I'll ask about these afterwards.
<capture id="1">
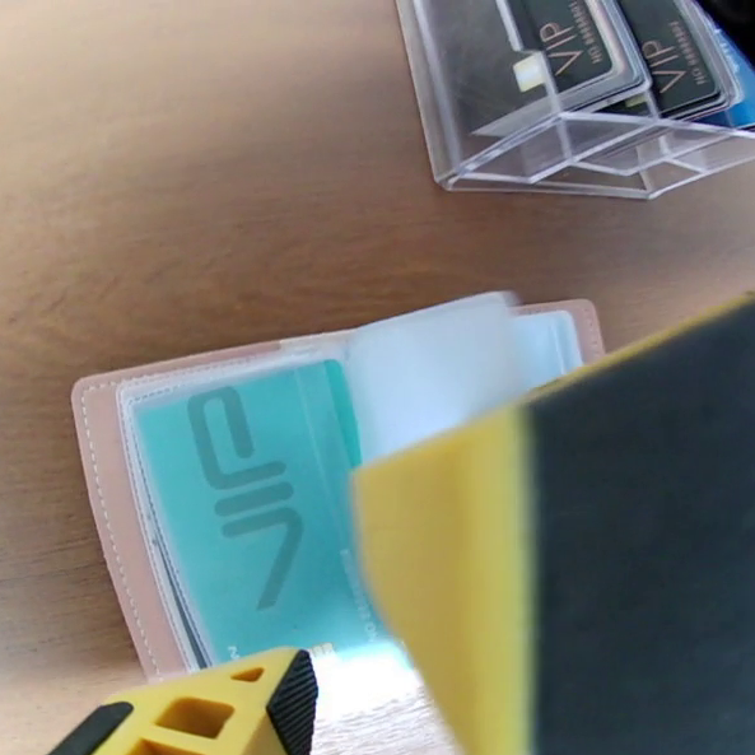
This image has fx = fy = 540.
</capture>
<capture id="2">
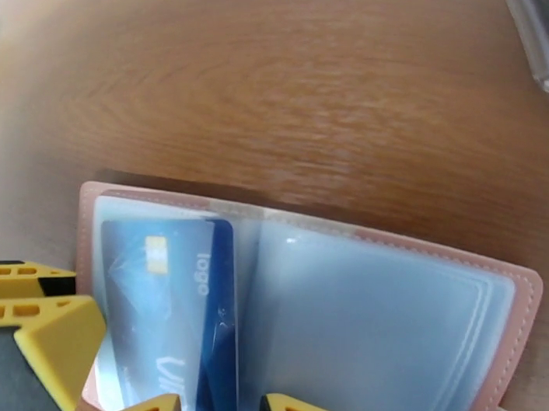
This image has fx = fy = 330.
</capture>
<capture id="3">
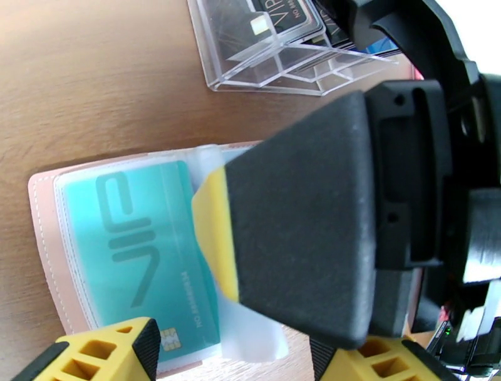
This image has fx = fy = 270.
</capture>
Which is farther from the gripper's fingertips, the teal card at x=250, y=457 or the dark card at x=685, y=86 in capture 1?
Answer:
dark card
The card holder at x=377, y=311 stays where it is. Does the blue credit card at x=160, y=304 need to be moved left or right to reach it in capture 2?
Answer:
right
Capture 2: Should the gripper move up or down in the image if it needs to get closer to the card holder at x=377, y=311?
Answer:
up
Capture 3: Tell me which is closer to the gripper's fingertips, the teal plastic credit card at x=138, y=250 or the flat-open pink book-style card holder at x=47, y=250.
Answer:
teal plastic credit card
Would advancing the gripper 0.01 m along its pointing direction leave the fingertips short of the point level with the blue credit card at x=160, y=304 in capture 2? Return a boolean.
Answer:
True
